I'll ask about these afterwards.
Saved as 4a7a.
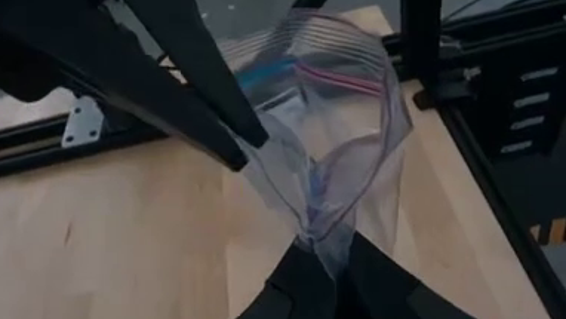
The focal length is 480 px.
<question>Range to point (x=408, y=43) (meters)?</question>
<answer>0.547</answer>
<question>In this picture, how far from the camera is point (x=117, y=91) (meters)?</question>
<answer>0.101</answer>
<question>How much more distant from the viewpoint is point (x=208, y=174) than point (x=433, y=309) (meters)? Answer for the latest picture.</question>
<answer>0.472</answer>
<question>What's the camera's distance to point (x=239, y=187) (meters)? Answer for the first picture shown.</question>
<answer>0.517</answer>
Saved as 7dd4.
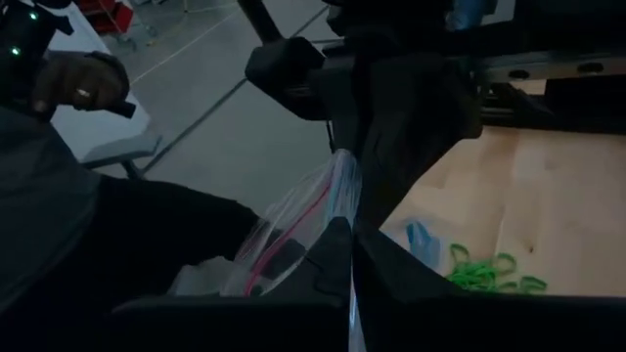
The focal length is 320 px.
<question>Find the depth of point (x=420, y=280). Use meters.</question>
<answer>0.063</answer>
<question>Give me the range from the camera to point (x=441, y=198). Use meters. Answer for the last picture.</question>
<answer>0.480</answer>
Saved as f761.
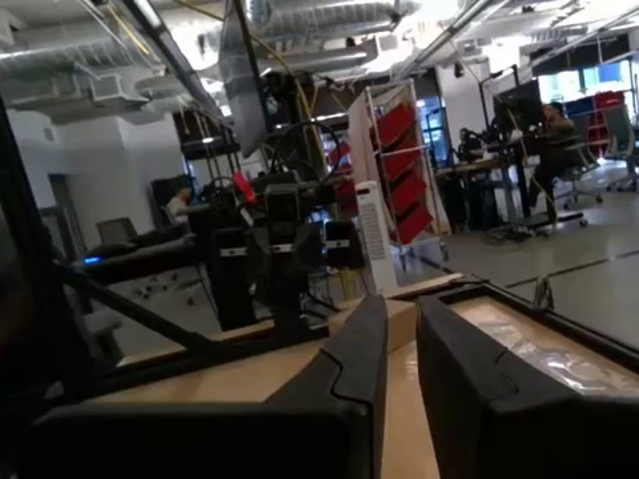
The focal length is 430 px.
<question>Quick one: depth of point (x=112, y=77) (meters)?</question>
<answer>4.336</answer>
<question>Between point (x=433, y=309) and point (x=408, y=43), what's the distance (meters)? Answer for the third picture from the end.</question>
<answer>0.519</answer>
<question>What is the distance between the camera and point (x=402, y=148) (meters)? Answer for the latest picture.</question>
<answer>4.367</answer>
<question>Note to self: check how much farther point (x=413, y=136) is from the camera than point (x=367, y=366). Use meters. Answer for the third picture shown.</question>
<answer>4.304</answer>
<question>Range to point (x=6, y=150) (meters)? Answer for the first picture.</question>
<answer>0.626</answer>
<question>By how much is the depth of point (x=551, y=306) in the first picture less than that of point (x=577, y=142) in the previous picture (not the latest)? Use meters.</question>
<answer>0.115</answer>
